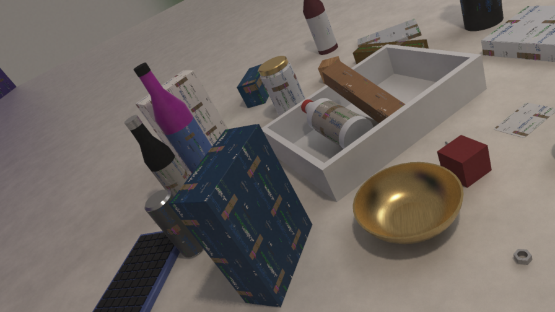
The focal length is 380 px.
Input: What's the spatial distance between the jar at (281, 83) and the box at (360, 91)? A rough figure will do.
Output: about 10 inches
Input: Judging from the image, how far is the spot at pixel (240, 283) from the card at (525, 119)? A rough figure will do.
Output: about 21 inches
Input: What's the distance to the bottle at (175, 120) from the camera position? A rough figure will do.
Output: about 33 inches
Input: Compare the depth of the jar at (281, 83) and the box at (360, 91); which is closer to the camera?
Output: the box
